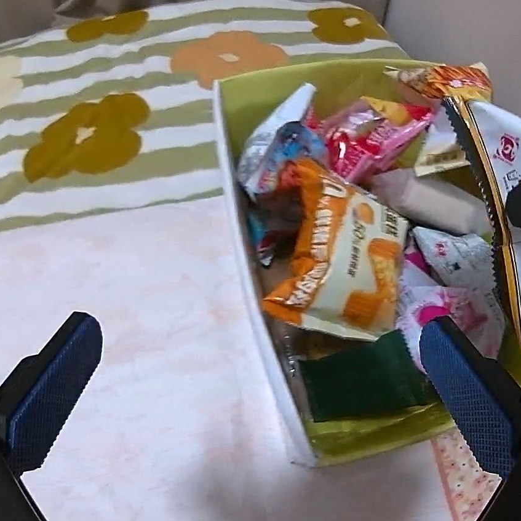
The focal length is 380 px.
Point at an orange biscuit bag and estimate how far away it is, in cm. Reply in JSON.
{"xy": [342, 289], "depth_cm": 22.8}
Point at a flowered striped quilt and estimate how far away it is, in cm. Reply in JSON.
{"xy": [90, 117], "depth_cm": 77.5}
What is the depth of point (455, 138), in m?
0.272
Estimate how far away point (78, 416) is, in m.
0.261
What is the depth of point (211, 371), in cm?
29.7
